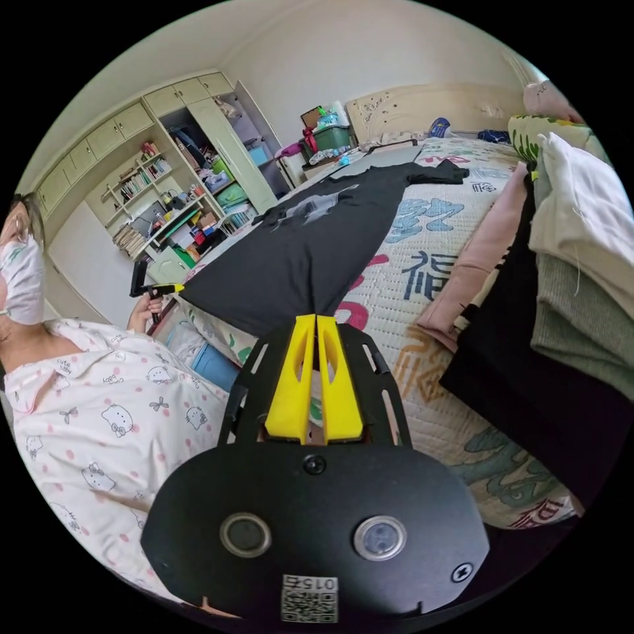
The distance from the camera to the spot at x=174, y=277 is 2.55 meters.
The range from the camera to the spot at x=155, y=235 is 2.08 meters.
For the spot at x=228, y=174 versus the spot at x=281, y=463, closer to the camera is the spot at x=281, y=463.
The spot at x=260, y=386 has a depth from the camera of 0.07 meters.
Of the spot at x=212, y=462 and the spot at x=315, y=174, nearest the camera position is the spot at x=212, y=462.
